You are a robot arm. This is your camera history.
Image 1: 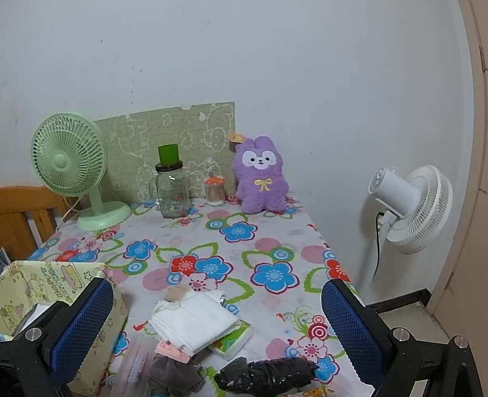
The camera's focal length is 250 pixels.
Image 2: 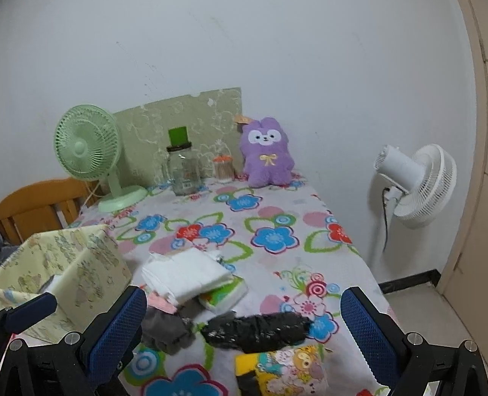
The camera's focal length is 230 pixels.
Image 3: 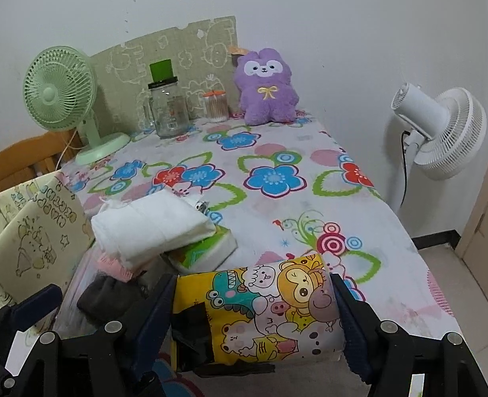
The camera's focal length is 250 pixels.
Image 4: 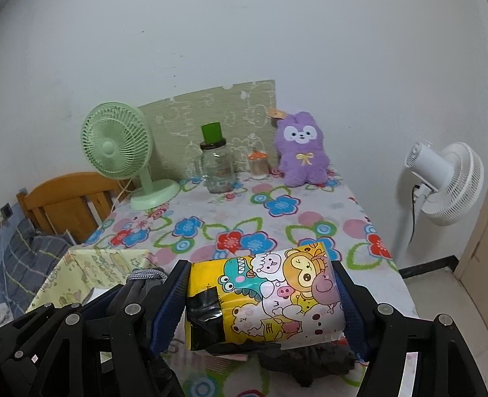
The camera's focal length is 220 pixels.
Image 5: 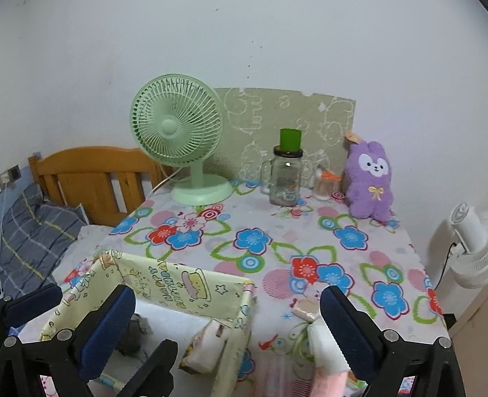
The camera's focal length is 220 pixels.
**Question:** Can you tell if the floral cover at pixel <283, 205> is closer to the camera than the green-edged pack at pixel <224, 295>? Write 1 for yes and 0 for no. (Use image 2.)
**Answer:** 0

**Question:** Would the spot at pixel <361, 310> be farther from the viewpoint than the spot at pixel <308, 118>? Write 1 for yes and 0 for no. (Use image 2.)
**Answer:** 0

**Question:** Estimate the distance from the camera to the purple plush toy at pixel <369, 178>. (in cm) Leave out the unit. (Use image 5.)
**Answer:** 50.6

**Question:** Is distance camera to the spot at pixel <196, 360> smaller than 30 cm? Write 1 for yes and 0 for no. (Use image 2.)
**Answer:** 1

